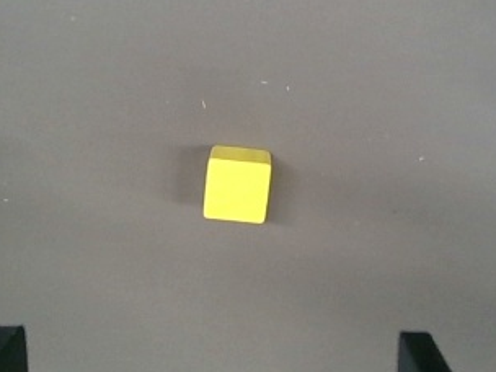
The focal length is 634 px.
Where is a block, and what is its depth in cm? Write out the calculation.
Location: (235, 185)
Edge pixels: (204, 180), (269, 188)
Span in pixels = sqrt((269 - 204)**2 + (188 - 180)**2) = 65 px
Actual span ~ 5.2 cm
Distance from the camera = focal length * actual span / span in pixels = 634 * 5.2 / 65 = 50.7 cm
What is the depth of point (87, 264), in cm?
56.4
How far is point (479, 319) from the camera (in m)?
0.58
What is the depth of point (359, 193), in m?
0.55
